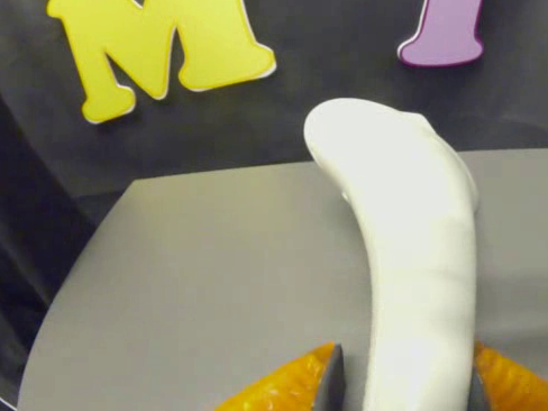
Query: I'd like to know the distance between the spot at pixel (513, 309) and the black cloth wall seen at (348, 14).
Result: 0.488 metres.
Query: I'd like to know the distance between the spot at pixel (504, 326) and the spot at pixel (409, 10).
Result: 0.512 metres.
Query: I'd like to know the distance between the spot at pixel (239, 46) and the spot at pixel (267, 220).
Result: 0.343 metres.
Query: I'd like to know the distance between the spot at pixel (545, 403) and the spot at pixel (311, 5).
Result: 0.545 metres.
